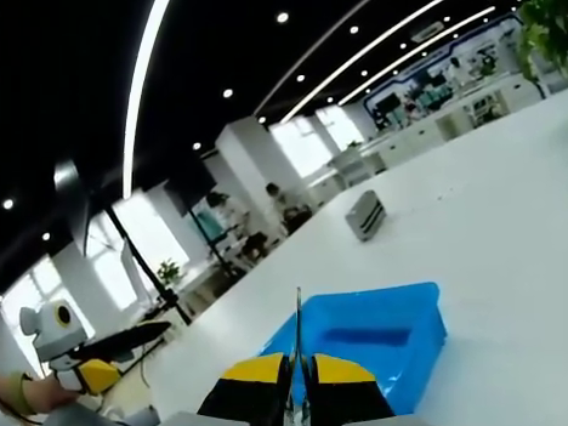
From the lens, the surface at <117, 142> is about 107.7 in away.
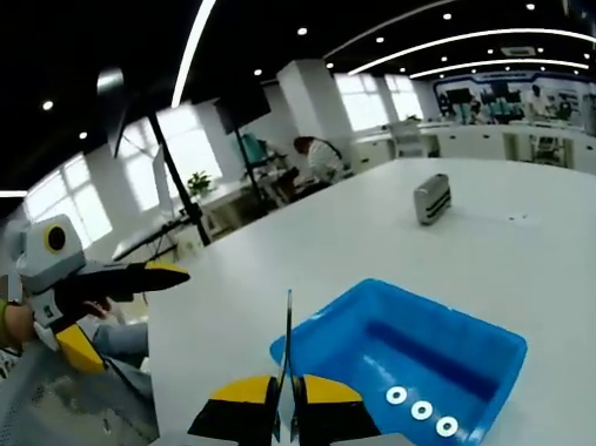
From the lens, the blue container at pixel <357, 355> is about 8.0 in away.
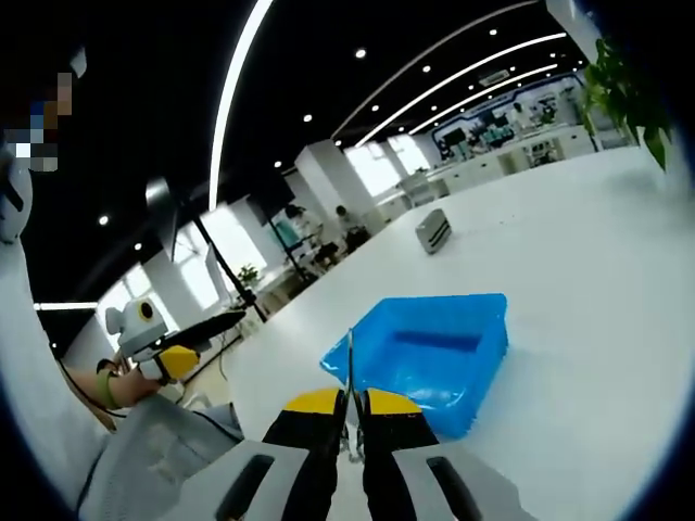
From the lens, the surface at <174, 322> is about 126.6 in away.
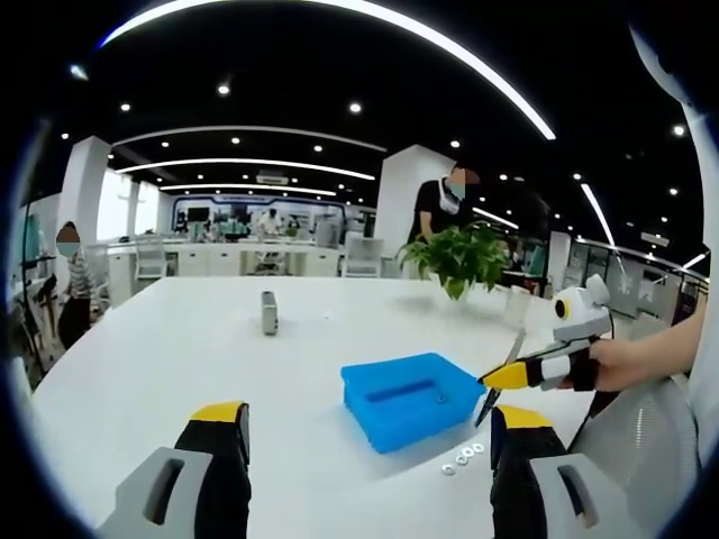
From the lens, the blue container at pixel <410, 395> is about 12.9 in away.
